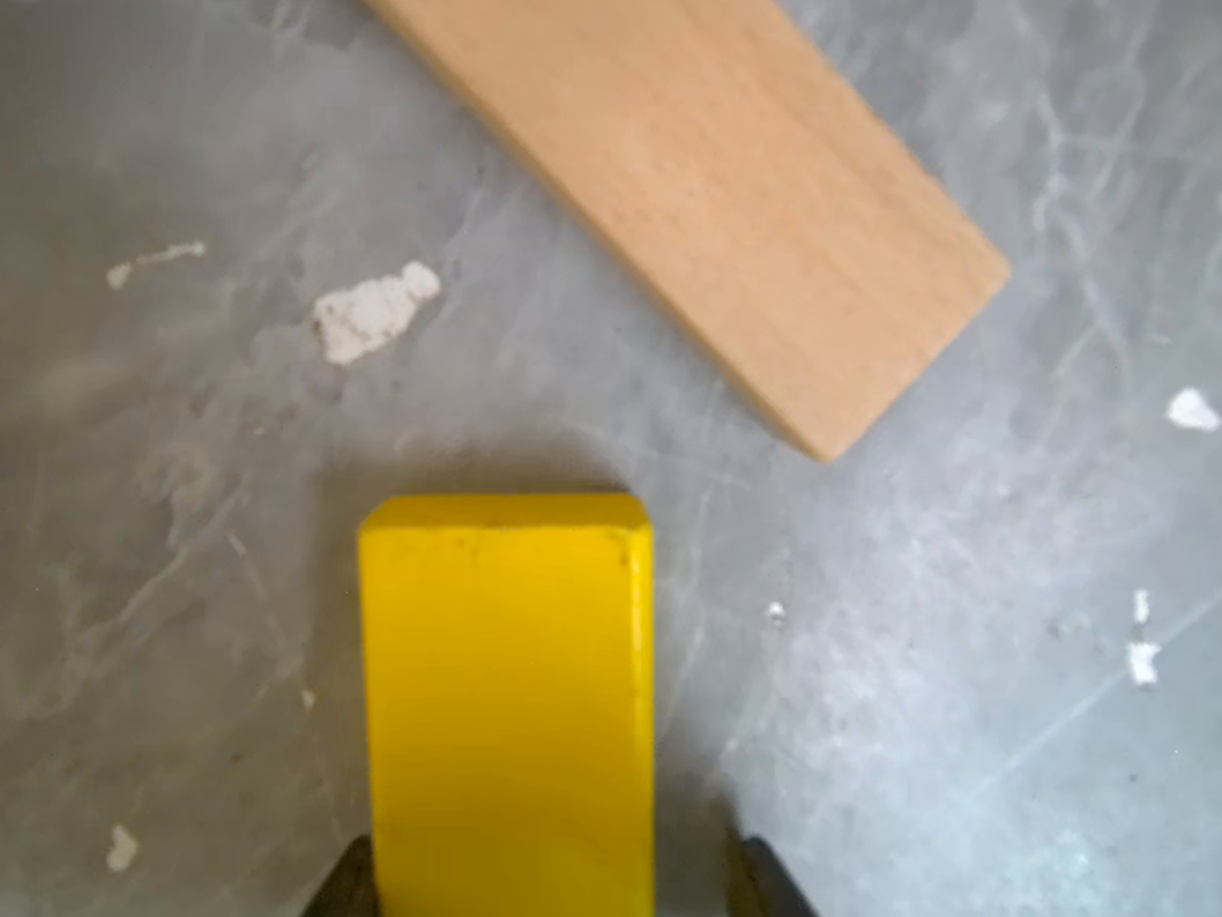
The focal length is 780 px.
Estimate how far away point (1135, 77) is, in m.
0.084
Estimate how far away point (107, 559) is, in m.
0.093
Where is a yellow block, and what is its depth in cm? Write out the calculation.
Position in the image: (503, 584)
Edge pixels: (375, 828), (652, 827)
Apparent size = √((652 - 375)² + (828 - 827)²) = 277 px
Actual size ≈ 2.8 cm
Depth = focal length · actual size / apparent size = 780 · 2.8 / 277 = 7.9 cm
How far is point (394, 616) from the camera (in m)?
0.077
